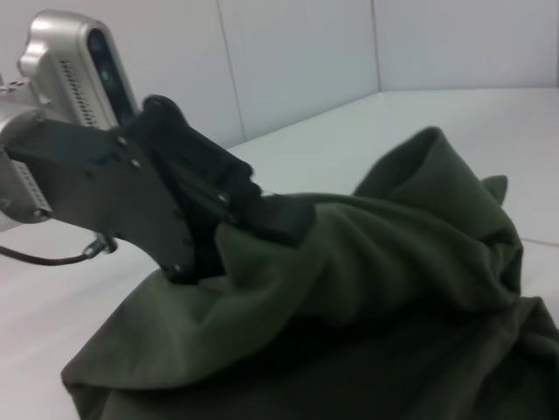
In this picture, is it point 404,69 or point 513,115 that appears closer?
point 513,115

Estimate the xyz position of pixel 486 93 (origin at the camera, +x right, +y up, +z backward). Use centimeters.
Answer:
(38.2, 22.3, -101.1)

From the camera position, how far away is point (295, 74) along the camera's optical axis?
1063 millimetres

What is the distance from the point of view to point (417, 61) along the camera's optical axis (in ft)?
3.710

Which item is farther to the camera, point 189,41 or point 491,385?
point 189,41

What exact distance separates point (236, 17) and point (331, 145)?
11.64 inches

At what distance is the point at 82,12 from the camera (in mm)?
777

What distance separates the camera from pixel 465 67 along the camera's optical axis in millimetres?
1060

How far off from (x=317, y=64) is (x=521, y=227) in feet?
2.332

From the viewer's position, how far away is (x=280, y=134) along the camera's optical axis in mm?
1020

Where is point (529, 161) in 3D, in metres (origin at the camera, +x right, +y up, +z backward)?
(0.287, 0.058, -0.626)

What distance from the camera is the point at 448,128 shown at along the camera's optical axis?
0.835 meters

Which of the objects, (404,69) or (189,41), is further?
(404,69)

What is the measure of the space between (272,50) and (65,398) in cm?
79.3

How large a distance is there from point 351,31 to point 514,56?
12.96 inches

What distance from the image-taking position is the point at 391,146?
797mm

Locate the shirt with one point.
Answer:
(392,288)

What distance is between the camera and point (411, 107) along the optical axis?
102.3 cm
